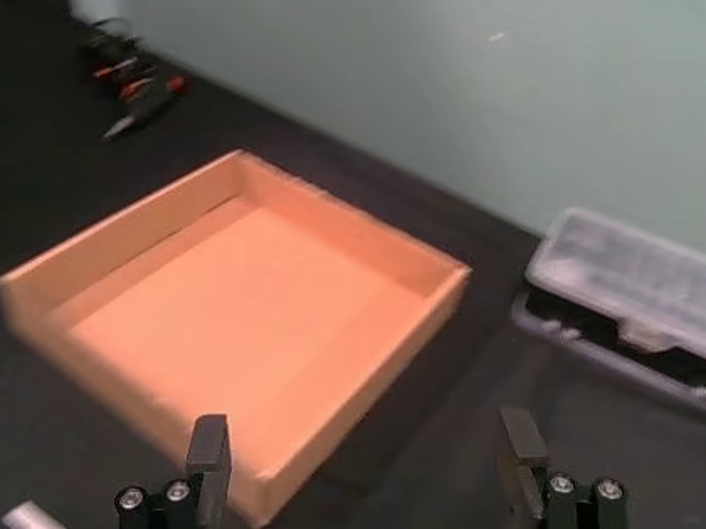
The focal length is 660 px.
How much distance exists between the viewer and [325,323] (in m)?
0.432

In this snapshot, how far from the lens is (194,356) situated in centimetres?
39.6

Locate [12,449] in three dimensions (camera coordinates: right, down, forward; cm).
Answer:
(-17.4, 9.4, 33.4)

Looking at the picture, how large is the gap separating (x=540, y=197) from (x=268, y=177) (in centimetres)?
45.3

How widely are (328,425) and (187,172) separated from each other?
28.9 cm

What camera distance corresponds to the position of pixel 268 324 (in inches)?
16.66

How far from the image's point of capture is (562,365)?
438mm

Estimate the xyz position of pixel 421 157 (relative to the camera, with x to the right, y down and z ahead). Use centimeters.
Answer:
(9.3, -14.9, 91.2)

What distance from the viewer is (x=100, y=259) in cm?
42.2

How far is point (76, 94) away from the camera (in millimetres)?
610

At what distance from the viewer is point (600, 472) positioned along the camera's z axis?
0.381m

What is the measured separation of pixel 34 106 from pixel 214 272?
28.3 cm

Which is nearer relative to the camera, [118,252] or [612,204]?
[118,252]

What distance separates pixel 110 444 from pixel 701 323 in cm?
34.8

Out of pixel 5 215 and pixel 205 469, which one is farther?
pixel 5 215

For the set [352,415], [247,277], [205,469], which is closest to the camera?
[205,469]

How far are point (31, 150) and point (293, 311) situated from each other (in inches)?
10.96

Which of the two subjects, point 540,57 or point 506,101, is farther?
point 506,101

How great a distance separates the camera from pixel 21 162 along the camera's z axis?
0.517 meters

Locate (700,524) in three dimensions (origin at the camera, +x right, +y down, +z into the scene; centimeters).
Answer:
(18.0, 13.5, 36.6)

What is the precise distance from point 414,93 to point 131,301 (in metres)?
0.558

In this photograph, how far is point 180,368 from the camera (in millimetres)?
388

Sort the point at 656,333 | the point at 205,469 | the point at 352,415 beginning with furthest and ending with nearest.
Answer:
the point at 656,333
the point at 352,415
the point at 205,469
